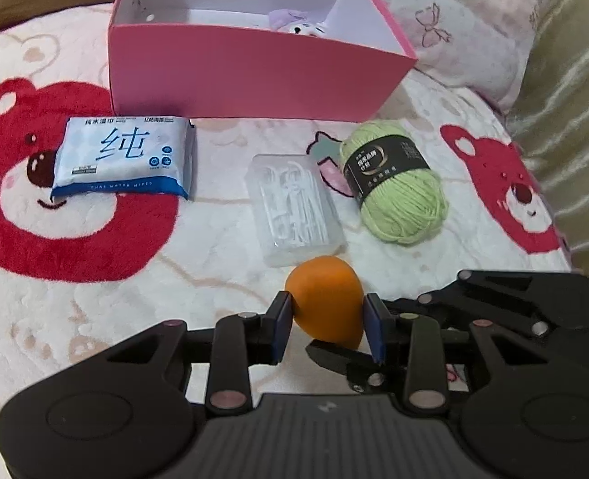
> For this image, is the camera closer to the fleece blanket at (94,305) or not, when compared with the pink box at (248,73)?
Yep
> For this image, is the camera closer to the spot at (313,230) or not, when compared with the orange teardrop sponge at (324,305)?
Nope
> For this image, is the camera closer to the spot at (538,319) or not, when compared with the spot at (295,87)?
Yep
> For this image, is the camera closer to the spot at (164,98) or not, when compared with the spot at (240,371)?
Nope
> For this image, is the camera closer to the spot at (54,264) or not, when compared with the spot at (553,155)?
Yep
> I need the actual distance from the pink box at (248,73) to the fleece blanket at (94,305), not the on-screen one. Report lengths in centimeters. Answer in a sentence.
It's about 21.9 cm.
